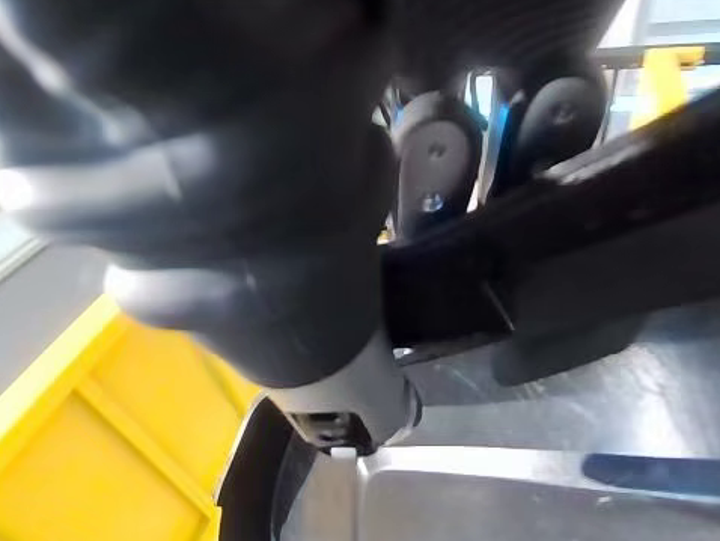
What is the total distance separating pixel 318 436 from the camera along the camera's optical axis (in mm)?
92

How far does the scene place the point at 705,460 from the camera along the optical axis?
0.331ft

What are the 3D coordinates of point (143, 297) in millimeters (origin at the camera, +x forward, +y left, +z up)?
(67, 31, -4)

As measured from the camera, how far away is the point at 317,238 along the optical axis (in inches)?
2.56

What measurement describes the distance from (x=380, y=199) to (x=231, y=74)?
0.096 feet

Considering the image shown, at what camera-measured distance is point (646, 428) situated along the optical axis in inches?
4.31

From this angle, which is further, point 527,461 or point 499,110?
point 527,461

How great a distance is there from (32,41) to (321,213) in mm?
34

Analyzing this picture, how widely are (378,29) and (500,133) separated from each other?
51mm

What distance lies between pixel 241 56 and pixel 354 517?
158 mm

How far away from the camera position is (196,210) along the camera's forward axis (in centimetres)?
5.5

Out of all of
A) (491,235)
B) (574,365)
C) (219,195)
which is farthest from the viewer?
(574,365)

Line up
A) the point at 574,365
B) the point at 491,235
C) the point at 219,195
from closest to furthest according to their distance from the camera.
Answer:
the point at 219,195
the point at 491,235
the point at 574,365

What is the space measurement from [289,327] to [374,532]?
0.12 meters

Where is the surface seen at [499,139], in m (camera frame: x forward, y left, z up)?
(0.099, -0.030, 0.028)

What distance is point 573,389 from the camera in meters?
0.12

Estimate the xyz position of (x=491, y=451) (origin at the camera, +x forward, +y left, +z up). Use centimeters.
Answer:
(13.7, -4.1, -5.6)

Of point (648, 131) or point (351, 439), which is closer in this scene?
point (648, 131)

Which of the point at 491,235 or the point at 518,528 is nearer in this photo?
the point at 491,235

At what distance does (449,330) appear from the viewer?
0.313 ft

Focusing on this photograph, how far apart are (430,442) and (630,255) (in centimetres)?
9.5

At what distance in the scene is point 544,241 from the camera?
0.08 m

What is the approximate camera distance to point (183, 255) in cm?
6.2
